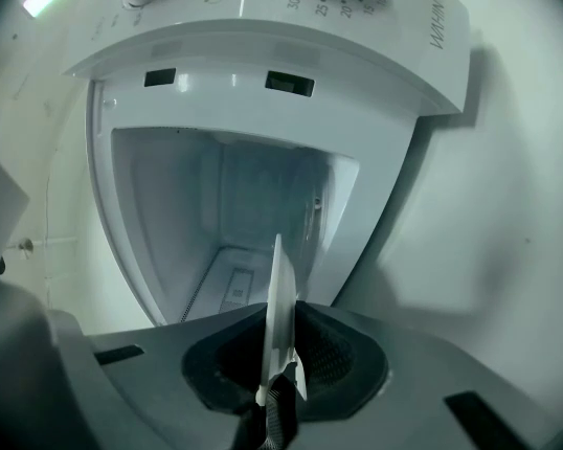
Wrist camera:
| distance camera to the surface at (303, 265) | 0.163 m |
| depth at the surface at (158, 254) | 0.168 m |
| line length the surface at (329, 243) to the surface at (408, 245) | 0.057 m |
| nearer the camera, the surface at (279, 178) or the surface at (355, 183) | the surface at (355, 183) |
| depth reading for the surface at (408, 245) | 0.090 m |
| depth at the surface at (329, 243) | 0.117 m |
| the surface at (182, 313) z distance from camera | 0.228 m |
